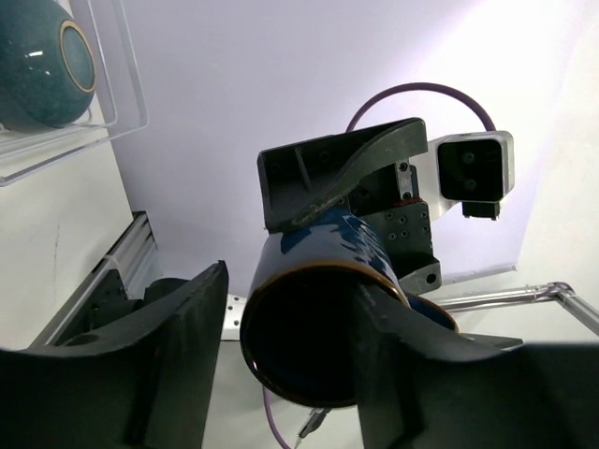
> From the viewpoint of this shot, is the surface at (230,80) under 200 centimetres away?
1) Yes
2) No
1
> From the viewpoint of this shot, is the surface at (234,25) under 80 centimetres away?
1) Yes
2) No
1
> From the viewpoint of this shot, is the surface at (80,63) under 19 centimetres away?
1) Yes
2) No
2
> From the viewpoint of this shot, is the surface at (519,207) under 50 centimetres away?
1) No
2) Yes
1
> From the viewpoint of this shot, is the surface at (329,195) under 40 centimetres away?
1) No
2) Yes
2
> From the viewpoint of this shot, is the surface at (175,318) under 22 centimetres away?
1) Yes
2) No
1
